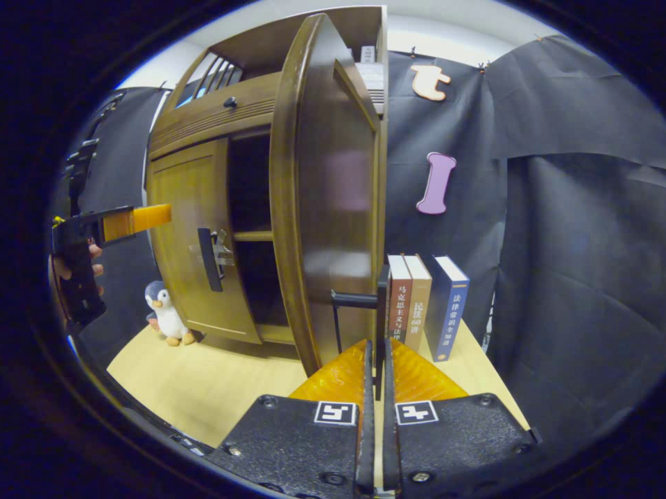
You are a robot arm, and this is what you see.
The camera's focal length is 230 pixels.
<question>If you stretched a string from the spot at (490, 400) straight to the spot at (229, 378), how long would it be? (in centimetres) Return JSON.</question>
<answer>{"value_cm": 63.6}</answer>
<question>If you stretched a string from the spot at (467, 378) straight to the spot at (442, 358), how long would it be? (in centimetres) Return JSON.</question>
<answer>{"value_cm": 10.1}</answer>
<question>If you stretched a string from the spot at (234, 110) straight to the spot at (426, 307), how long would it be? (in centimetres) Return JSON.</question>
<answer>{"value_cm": 60.9}</answer>
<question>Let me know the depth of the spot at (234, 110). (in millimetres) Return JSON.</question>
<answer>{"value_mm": 316}</answer>
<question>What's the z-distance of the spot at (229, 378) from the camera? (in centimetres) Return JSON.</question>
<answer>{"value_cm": 46.3}</answer>
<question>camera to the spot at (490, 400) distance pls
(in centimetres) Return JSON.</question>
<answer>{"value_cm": 4.6}</answer>
